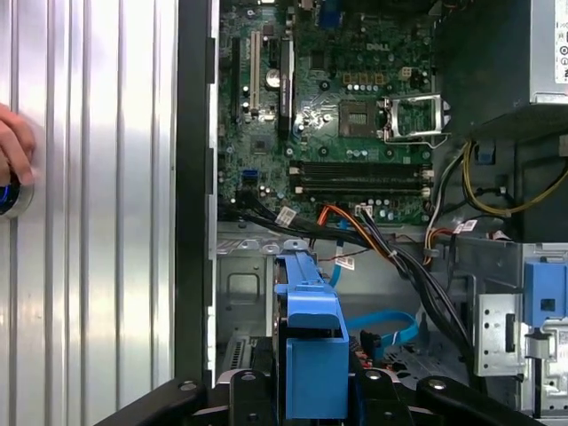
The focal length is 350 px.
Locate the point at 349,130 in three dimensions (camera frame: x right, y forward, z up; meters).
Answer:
(0.076, 0.395, 0.097)

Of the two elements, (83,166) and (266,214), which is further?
(83,166)

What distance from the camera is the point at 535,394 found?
260mm

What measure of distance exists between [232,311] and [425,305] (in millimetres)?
211

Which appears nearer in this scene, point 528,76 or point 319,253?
point 528,76

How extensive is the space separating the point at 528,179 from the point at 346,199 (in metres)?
0.210

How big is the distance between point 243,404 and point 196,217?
0.154 meters

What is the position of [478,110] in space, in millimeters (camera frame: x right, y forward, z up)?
(184, 326, 100)

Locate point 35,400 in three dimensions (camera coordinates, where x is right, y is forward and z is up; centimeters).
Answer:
(-28.2, 39.9, -21.1)

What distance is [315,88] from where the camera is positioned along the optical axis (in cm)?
39.6

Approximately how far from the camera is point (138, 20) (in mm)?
407

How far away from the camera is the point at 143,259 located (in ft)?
1.331

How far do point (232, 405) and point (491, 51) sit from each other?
35.1 cm

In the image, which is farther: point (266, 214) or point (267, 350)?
point (266, 214)

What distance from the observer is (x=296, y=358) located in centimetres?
11.6

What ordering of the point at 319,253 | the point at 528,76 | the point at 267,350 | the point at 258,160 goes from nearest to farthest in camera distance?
the point at 267,350
the point at 528,76
the point at 319,253
the point at 258,160

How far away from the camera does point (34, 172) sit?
400 millimetres

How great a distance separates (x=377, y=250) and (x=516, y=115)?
0.542ft

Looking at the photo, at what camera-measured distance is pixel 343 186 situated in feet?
1.274

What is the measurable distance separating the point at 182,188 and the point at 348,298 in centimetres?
25.9

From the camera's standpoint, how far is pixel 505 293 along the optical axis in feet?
0.898

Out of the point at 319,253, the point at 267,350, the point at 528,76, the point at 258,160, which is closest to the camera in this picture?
the point at 267,350

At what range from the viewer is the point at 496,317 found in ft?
0.840
